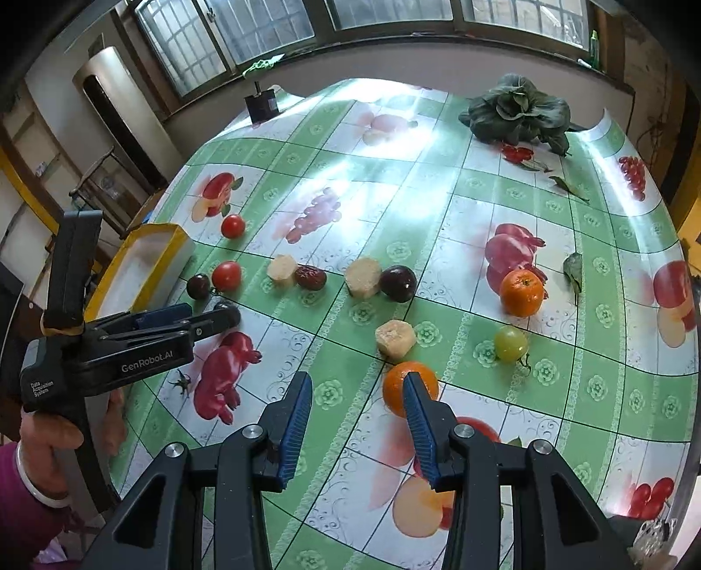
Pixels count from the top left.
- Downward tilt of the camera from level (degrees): 54 degrees
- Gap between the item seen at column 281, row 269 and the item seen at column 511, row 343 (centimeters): 18 cm
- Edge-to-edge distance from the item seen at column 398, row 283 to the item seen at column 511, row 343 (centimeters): 7 cm
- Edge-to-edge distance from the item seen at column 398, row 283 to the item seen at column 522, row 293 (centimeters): 7 cm
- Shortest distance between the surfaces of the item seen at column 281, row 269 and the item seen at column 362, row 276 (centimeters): 5 cm
